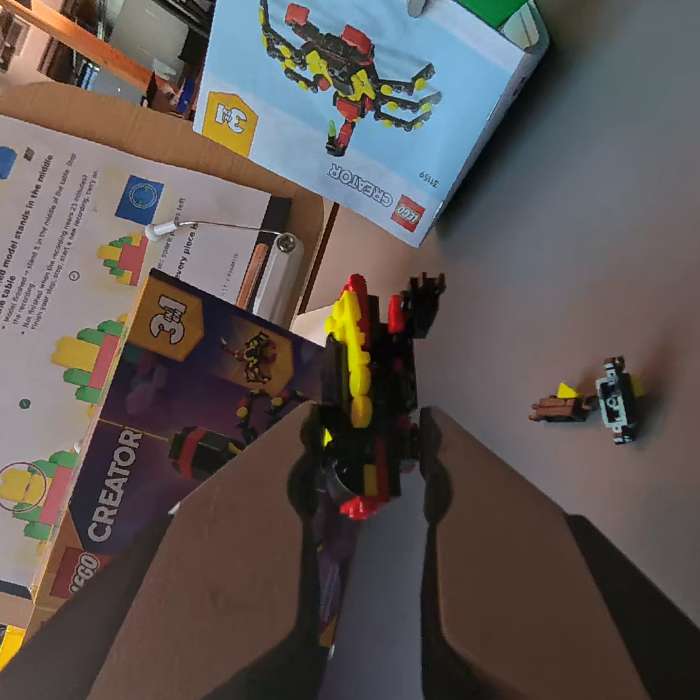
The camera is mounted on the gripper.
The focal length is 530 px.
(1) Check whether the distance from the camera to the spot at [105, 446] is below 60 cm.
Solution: Yes.
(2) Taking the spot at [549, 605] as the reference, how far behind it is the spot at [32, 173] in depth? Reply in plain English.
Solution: I'd say 31.8 cm.
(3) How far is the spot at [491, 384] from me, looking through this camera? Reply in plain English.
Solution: Approximately 23.5 cm.
